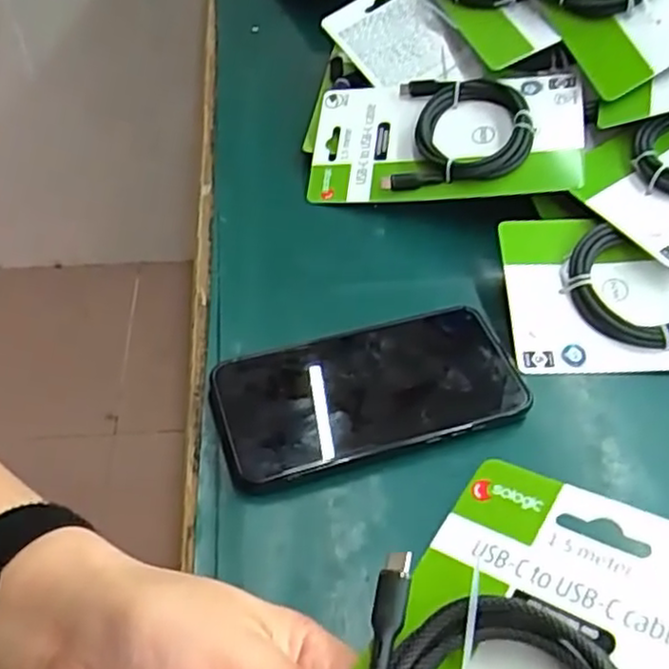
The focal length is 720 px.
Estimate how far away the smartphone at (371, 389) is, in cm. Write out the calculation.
Edge pixels: (219, 437), (506, 354)
Actual size across the view ≈ 15.7 cm
Size in the image = √((506 − 219)² + (437 − 354)²) = 299 px
Distance = focal length × actual size ÷ size in the image = 720 × 15.7 ÷ 299 = 37.8 cm
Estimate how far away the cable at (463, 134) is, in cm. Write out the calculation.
Edge pixels: (312, 151), (584, 132)
Actual size across the view ≈ 18.5 cm
Size in the image = √((584 − 312)² + (151 − 132)²) = 273 px
Distance = focal length × actual size ÷ size in the image = 720 × 18.5 ÷ 273 = 48.8 cm
